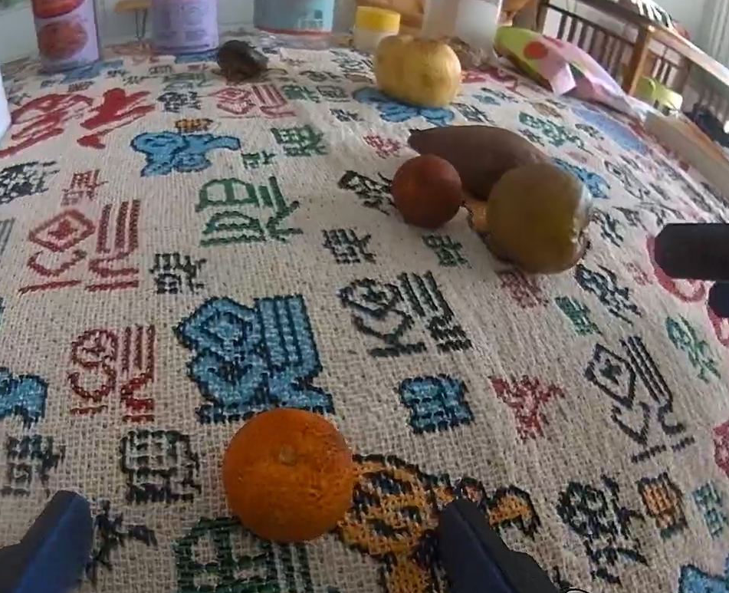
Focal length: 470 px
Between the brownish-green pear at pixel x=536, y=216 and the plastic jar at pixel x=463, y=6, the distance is 39 cm.
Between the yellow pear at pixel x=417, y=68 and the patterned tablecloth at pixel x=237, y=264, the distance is 22 cm.
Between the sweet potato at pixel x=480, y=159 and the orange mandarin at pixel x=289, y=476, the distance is 19 cm.
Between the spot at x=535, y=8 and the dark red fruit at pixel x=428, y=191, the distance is 251 cm.
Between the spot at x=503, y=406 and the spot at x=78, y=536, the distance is 13 cm.
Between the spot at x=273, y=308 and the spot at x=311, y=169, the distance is 11 cm.
